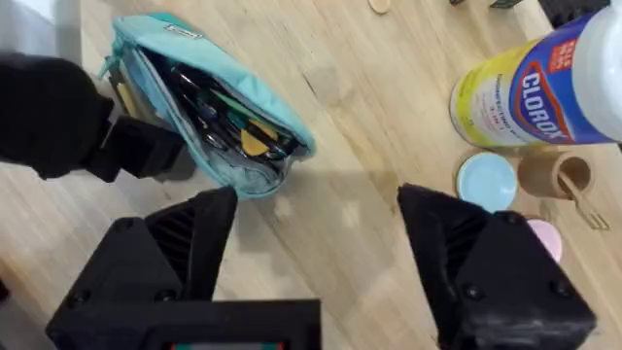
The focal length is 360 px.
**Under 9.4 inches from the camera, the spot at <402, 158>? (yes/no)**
No.

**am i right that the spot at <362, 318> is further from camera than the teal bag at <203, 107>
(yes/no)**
Yes.

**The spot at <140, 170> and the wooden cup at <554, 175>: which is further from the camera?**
The farther one is the wooden cup at <554, 175>.

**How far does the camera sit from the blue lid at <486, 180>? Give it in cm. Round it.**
Close to 45 centimeters.

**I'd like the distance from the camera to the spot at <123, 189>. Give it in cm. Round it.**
Depth: 41 centimeters.

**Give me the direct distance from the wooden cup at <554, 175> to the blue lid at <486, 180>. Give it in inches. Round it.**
~3 inches

